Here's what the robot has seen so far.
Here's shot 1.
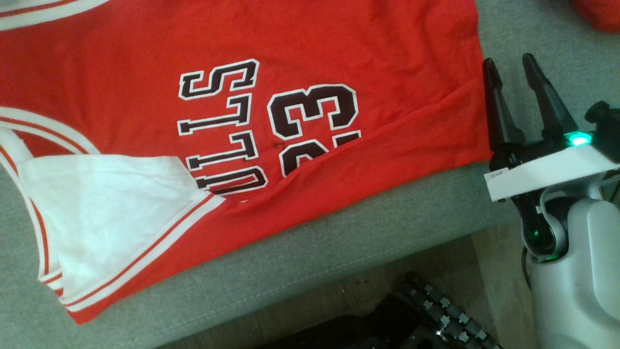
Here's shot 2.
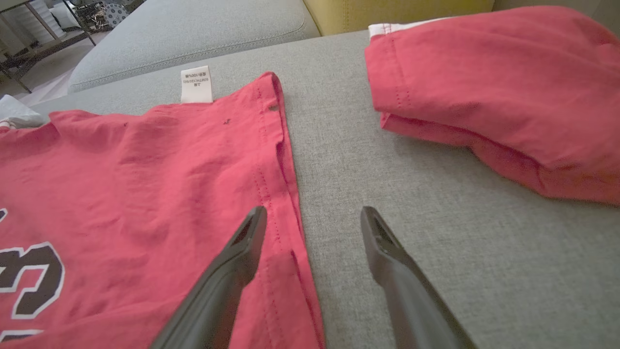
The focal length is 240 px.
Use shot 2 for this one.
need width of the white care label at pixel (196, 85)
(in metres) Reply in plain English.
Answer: I'd say 0.026 meters.
